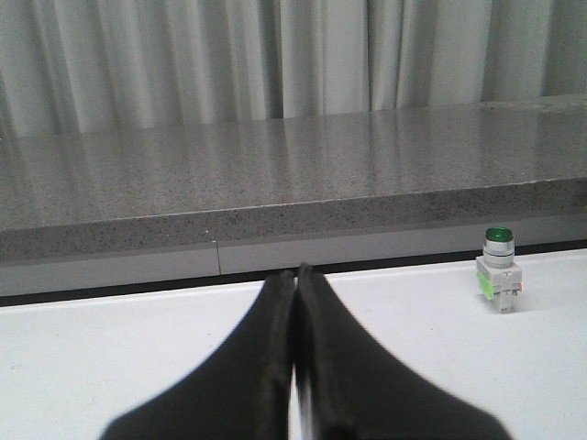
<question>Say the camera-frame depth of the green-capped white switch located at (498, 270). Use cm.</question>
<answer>43.4</answer>
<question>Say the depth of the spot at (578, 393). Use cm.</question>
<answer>34.4</answer>
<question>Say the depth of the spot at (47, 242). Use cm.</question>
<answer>50.5</answer>
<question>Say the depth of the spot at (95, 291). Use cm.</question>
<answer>53.7</answer>
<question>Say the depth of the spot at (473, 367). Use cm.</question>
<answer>38.1</answer>
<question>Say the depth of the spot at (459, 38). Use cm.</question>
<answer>112.0</answer>
